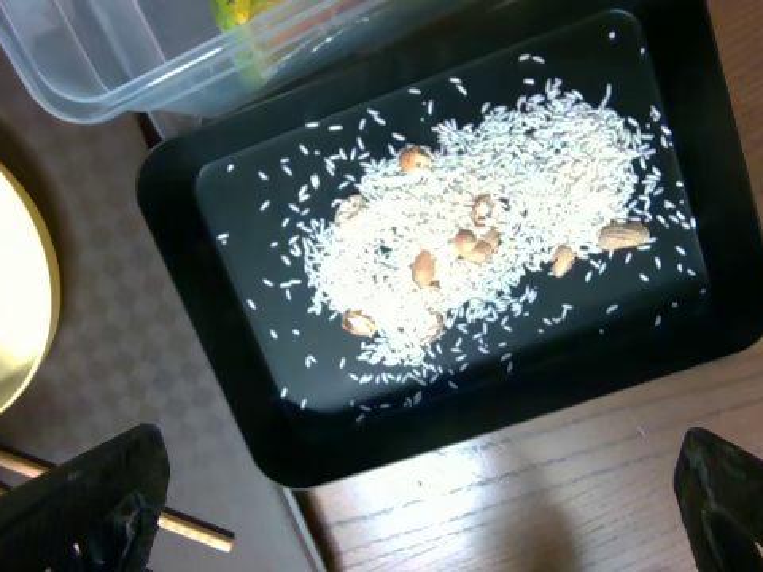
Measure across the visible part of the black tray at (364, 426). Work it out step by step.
True size ≈ 27.7 cm
Opposite edges: (190, 312), (736, 137)
Size in the image = √((736 - 190)² + (312 - 137)²) = 573 px
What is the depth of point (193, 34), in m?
0.26
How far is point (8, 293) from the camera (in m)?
0.29
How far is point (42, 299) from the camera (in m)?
0.29
